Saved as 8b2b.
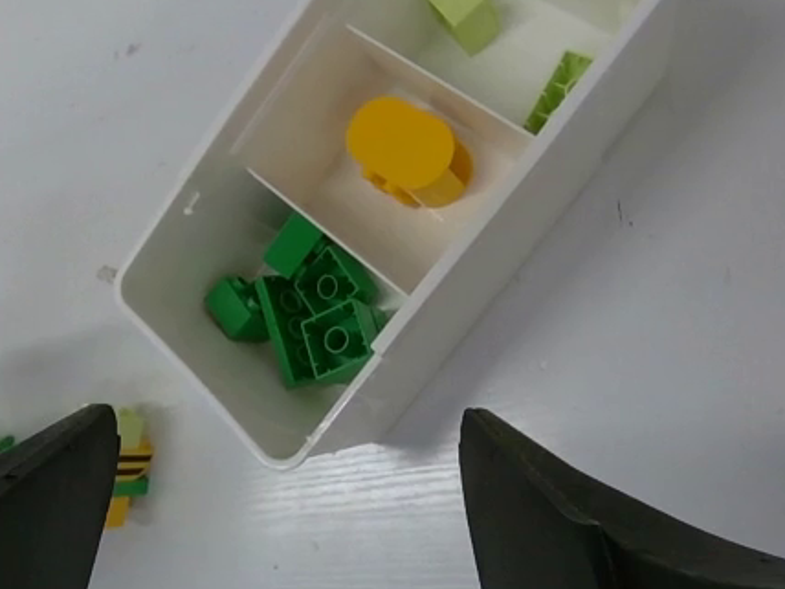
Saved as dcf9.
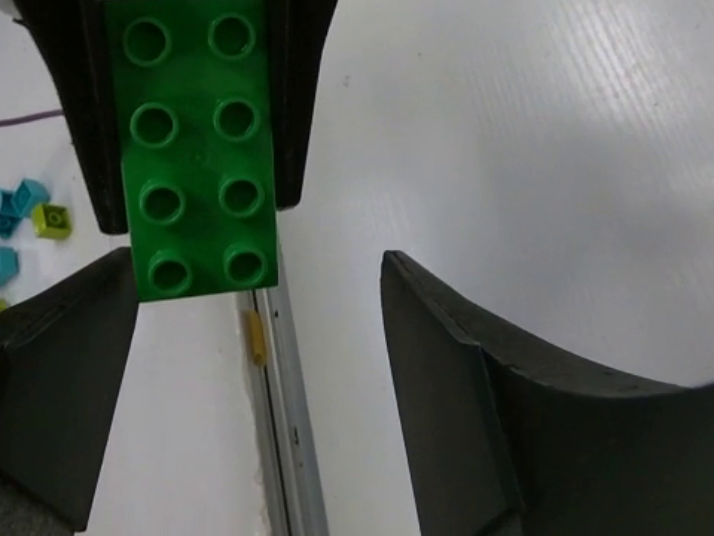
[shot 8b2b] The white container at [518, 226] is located 20 centimeters from the end effector's fingertips.
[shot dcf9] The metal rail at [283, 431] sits 30 centimeters from the gripper's fingertips.
